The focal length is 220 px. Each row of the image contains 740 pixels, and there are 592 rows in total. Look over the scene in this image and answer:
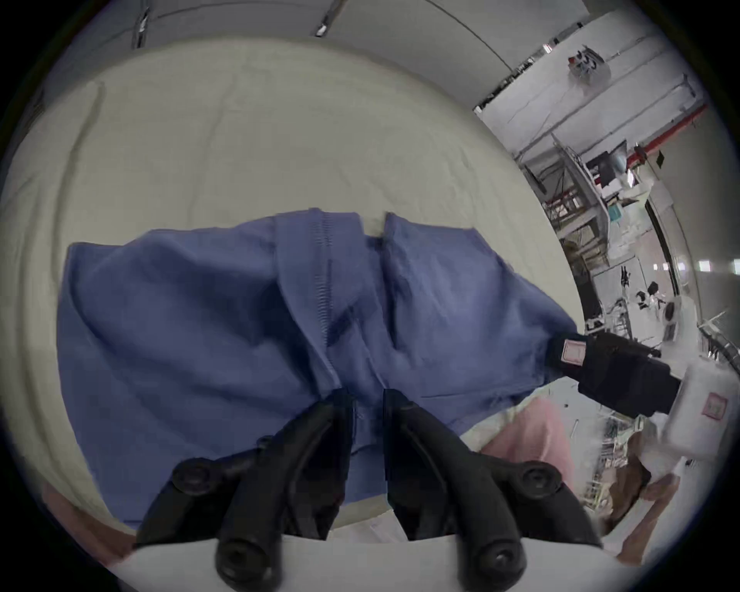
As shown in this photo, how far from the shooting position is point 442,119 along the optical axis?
35.8 cm

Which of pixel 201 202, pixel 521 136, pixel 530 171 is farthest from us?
pixel 521 136

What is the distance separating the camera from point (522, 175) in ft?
1.964

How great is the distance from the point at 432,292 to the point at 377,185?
10.8 cm

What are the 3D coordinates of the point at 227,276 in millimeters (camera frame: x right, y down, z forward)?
(-75, -11, 99)

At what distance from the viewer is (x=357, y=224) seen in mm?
154

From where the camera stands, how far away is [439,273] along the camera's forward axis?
6.81 inches

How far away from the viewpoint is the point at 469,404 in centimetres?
16.4

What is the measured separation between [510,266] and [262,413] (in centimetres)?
31.6

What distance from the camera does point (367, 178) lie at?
0.181 m

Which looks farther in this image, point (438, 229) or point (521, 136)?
point (521, 136)

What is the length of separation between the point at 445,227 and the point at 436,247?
4.0 centimetres

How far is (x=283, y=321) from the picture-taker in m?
0.110

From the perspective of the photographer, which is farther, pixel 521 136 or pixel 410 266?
pixel 521 136

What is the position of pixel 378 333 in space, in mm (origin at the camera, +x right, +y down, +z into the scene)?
(5, 23, 134)

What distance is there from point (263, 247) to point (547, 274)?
1.606 ft

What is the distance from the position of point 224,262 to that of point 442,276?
0.156 m

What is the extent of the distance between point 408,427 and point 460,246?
18.8 cm

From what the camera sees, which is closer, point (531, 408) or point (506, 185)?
point (531, 408)

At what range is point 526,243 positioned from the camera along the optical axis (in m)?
0.330

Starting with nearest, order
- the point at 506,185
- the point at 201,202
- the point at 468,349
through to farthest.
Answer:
the point at 201,202 < the point at 468,349 < the point at 506,185

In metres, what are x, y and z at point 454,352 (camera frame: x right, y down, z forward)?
(0.067, 0.044, 0.162)

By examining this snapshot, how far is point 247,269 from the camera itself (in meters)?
0.102
